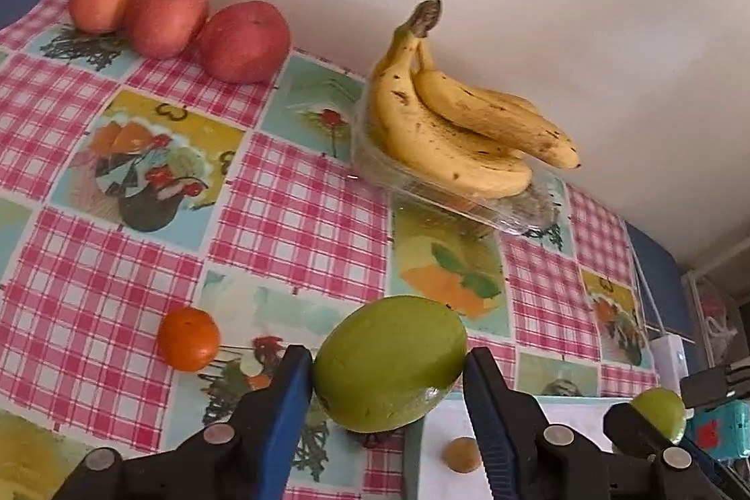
Q: To get to the green fruit at (389,363), must the small orange at (187,342) move right or left in the picture?
A: right
Q: to bring the green fruit at (389,363) to the small orange at (187,342), closer to camera or farther from camera?
A: farther
Q: Is the green fruit at (389,363) slimmer than 20 mm? Write 1 for yes and 0 for no.
A: 0
